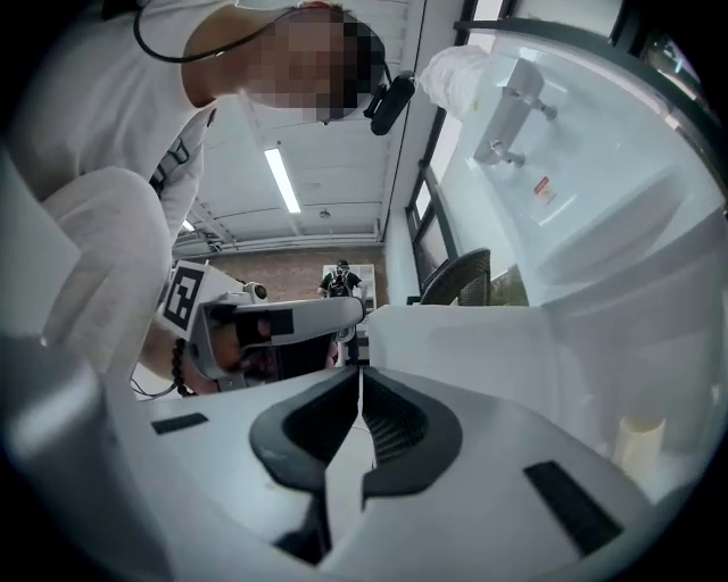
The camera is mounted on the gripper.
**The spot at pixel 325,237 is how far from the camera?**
Depth: 342 centimetres.

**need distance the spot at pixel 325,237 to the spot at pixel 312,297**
Looks like 127 centimetres.

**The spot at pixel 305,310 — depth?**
12 centimetres or so.

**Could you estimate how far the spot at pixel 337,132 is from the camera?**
I'd say 178 centimetres.

